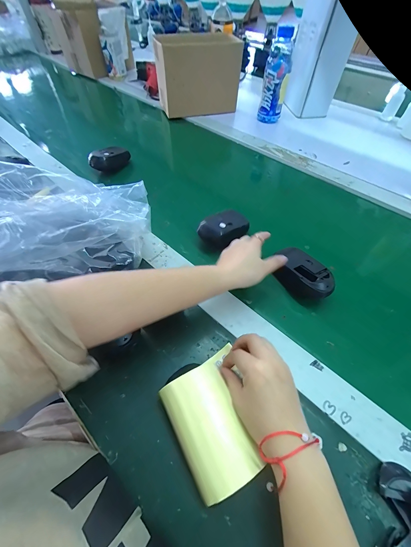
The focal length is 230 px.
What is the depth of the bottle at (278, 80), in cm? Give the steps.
Opposite edges: (288, 25), (265, 123)
Real size ≈ 28.7 cm
Size in pixels = √((288 - 265)² + (123 - 25)²) = 101 px
Depth = focal length · real size / size in pixels = 230 · 28.7 / 101 = 65.4 cm
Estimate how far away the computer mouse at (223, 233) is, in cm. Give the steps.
Opposite edges: (203, 242), (243, 216)
Real size ≈ 8.6 cm
Size in pixels = √((243 - 203)² + (242 - 216)²) = 48 px
Depth = focal length · real size / size in pixels = 230 · 8.6 / 48 = 41.2 cm
